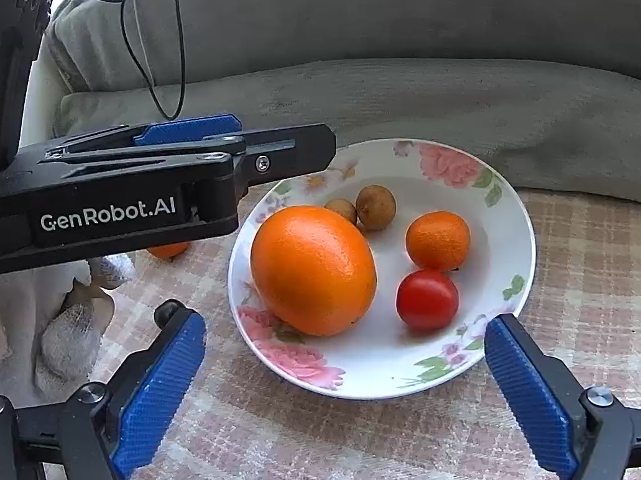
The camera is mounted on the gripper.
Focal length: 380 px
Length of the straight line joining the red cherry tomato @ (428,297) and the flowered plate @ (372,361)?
approx. 0.043m
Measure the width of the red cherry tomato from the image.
approx. 0.032m
